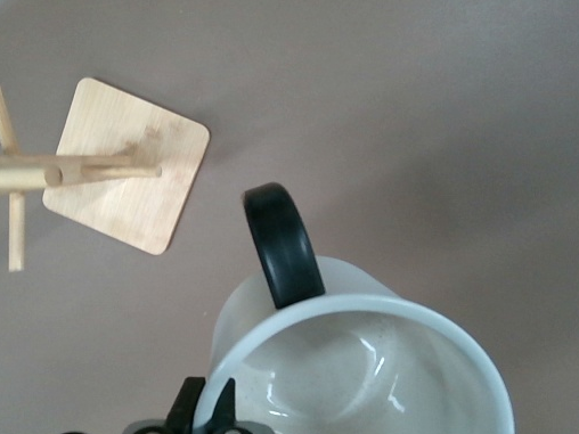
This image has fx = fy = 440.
Question: in the photo, does the black handle seen at (282, 240) have to go down or up to get to the cup seen at (333, 359)?
Answer: down

Question: If the fingers spread to 3.1 cm, is the black handle seen at (282, 240) too wide for them? Yes or no?
Answer: No

Question: does moving the cup seen at (333, 359) to the black handle seen at (282, 240) mean bringing it closer to the camera or farther from the camera?
Answer: closer

